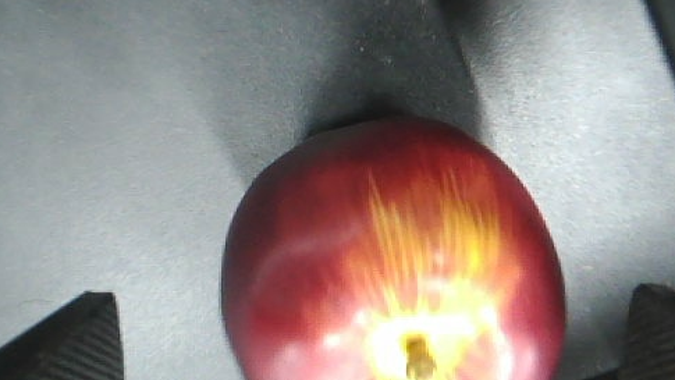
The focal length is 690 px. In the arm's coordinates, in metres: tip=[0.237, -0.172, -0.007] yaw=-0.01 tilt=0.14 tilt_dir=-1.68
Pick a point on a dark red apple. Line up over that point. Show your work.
Dark red apple: pixel (395, 295)
Spot straight below the gripper: (375, 330)
Gap right in the image ≈ 0.004 m
Gap up in the image ≈ 0.006 m
Image right, in the arm's axes = (cos(yaw), sin(yaw)) = (cos(-0.01), sin(-0.01)) = (1.000, -0.010)
Image up, in the arm's axes = (-sin(yaw), cos(yaw)) = (0.010, 1.000)
Move = gap right × image right + gap up × image up = 0.004 × (1.000, -0.010) + 0.006 × (0.010, 1.000) = (0.004, 0.006) m
Target = tip + move = (0.237, -0.172) + (0.004, 0.006) = (0.241, -0.166) m
Length of the move = √(0.004² + 0.006²) = 0.007 m
Lined up to begin with (within 0.02 m)? 0.007 < 0.02, so yes
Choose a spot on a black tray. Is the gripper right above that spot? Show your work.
Black tray: pixel (135, 66)
Spot straight below the gripper: (375, 330)
Gap right in the image ≈ -0.062 m
Gap up in the image ≈ 0.019 m
Image right, in the arm's axes = (cos(yaw), sin(yaw)) = (cos(-0.01), sin(-0.01)) = (1.000, -0.010)
Image up, in the arm's axes = (-sin(yaw), cos(yaw)) = (0.010, 1.000)
Move = gap right × image right + gap up × image up = -0.062 × (1.000, -0.010) + 0.019 × (0.010, 1.000) = (-0.062, 0.020) m
Target = tip + move = (0.237, -0.172) + (-0.062, 0.020) = (0.175, -0.152) m
Length of the move = √((-0.062)² + 0.020²) = 0.065 m
Lined up (within 0.02 m)? 0.065 ≥ 0.02, so no
